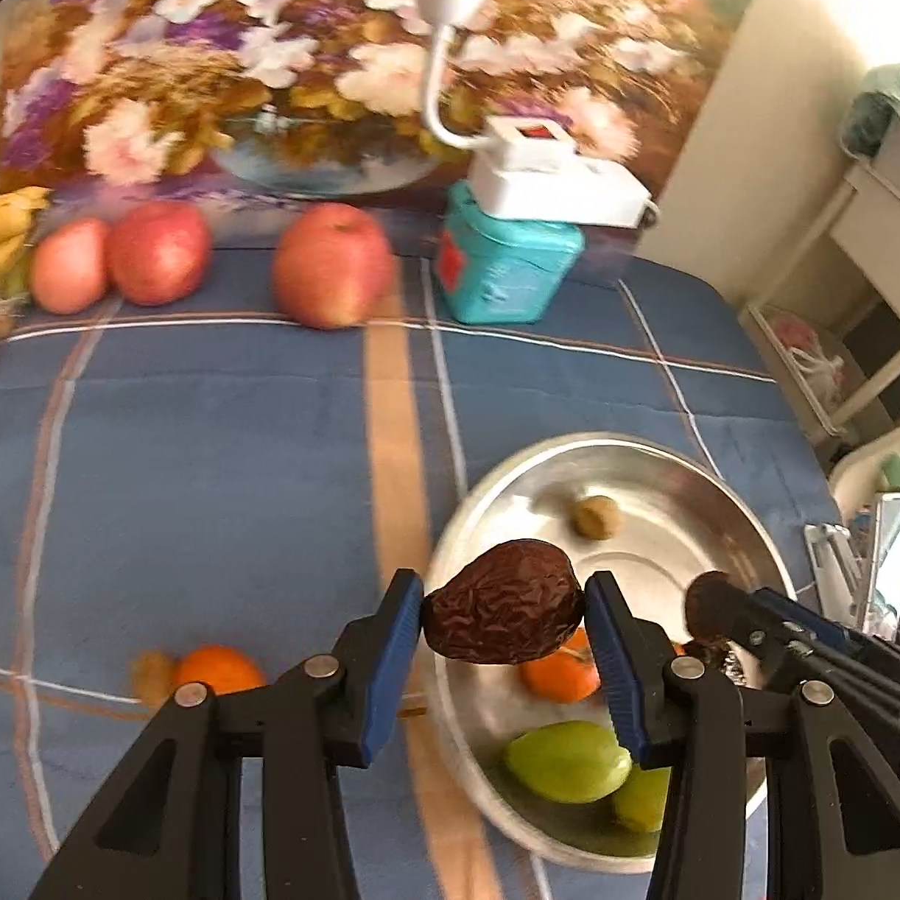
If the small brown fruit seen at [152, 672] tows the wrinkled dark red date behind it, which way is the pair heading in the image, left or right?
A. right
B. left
B.
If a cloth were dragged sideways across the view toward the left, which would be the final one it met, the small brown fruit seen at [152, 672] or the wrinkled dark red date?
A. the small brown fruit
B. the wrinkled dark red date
A.
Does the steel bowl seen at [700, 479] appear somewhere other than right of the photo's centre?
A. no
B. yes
A.
